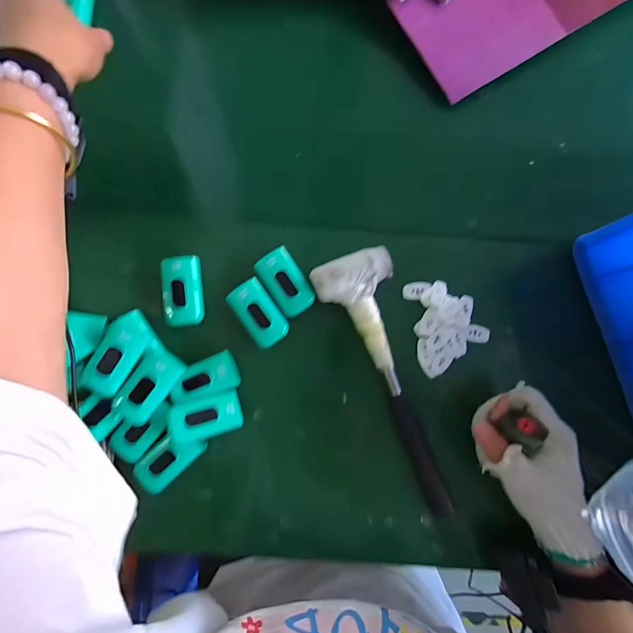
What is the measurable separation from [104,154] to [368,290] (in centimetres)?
41.9

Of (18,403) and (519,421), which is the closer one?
(18,403)

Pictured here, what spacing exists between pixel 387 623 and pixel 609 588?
19.0 cm

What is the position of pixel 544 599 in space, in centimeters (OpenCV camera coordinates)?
(20.5, 25.4, 29.4)

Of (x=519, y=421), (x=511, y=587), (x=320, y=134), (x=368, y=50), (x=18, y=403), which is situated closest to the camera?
(x=18, y=403)

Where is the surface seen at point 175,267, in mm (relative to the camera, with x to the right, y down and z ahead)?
(-142, -50, 340)

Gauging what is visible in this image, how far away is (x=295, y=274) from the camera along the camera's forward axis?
344mm

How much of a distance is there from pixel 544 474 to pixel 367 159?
1.511 ft

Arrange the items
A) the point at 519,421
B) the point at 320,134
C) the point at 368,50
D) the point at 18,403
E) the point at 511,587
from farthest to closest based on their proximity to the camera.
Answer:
the point at 320,134, the point at 368,50, the point at 511,587, the point at 519,421, the point at 18,403

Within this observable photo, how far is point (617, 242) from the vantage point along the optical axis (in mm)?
320

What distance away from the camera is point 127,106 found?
1.806 ft

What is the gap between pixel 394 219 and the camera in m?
0.507

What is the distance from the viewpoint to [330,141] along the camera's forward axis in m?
0.535

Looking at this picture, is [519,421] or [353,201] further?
[353,201]

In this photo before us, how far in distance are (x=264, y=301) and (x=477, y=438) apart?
24.2cm

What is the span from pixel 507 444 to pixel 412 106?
17.21 inches

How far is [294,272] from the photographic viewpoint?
13.57 inches

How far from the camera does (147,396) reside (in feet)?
1.024

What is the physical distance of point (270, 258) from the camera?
0.344 m

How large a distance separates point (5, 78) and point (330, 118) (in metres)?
0.410

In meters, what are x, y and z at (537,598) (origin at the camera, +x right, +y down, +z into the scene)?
(0.201, 0.256, 0.298)

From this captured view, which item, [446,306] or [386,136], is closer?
[446,306]

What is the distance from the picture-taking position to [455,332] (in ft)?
1.172
